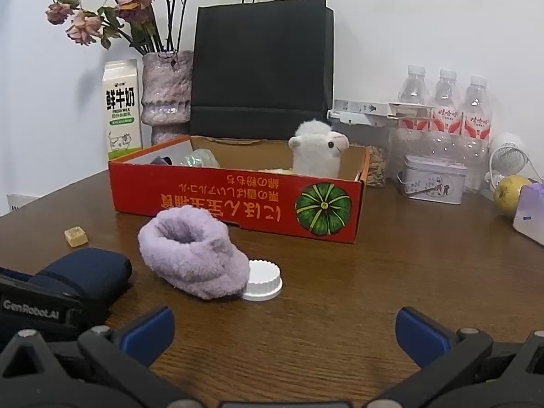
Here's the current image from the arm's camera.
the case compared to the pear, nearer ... case
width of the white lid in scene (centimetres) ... 2.9
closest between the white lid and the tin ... white lid
